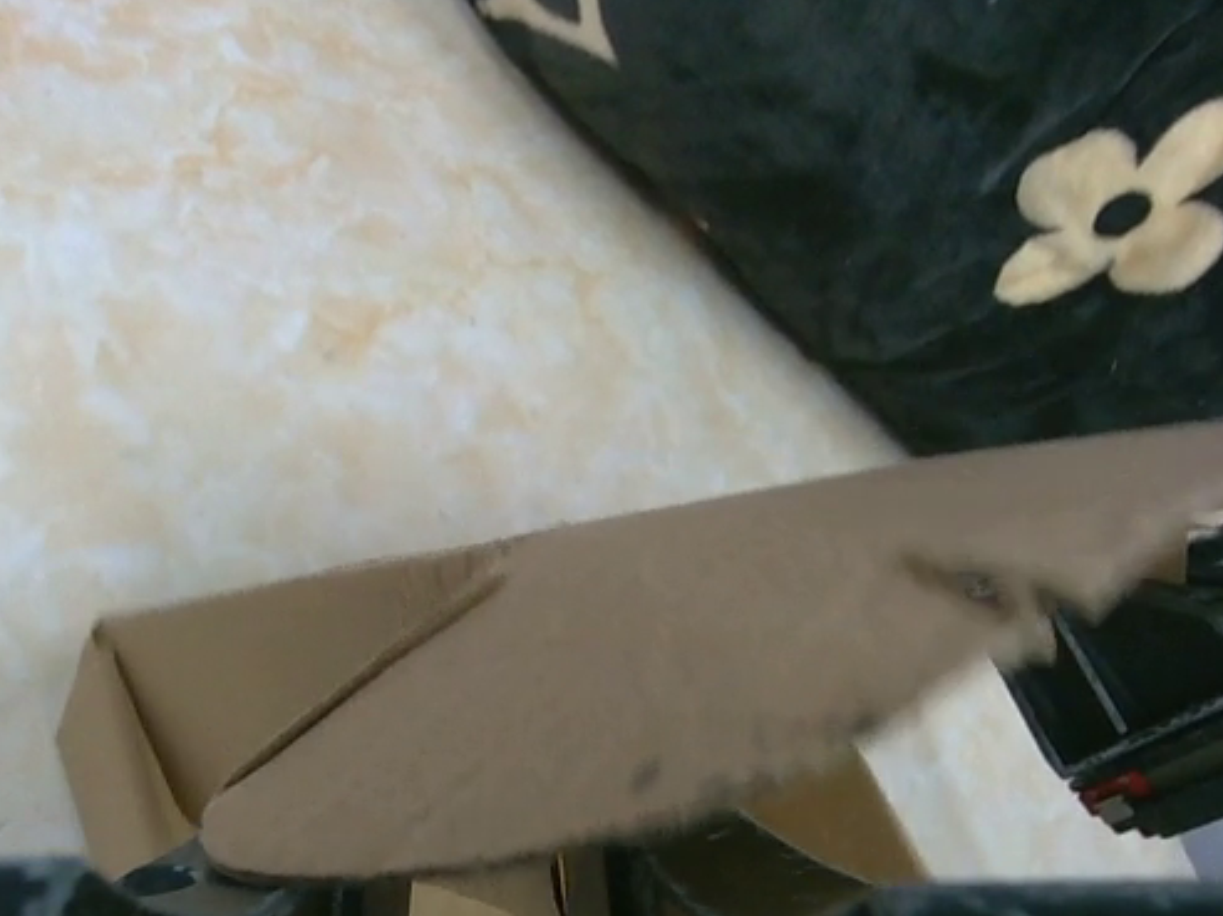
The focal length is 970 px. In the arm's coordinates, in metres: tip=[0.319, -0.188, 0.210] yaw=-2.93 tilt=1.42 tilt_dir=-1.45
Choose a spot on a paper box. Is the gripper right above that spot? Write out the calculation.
Paper box: pixel (467, 716)
Going straight down, the gripper lands at: (170, 903)
Error right in the picture ≈ -0.028 m, ignoring height (the point only appears right of the landing spot because of the viewpoint)
Error up in the picture ≈ -0.023 m, ignoring height (the point only appears above the landing spot because of the viewpoint)
Picture right, in the arm's axes = (cos(yaw), sin(yaw)) = (cos(-2.93), sin(-2.93)) = (-0.978, -0.210)
Picture up, in the arm's axes = (-sin(yaw), cos(yaw)) = (0.210, -0.978)
Move = error right × picture right + error up × picture up = -0.028 × (-0.978, -0.210) + (-0.023) × (0.210, -0.978) = (0.023, 0.028) m
Target = tip + move = (0.319, -0.188) + (0.023, 0.028) = (0.342, -0.160) m
Distance to move = √(0.023² + 0.028²) = 0.036 m
Lined up (within 0.02 m)? 0.036 ≥ 0.02, so no
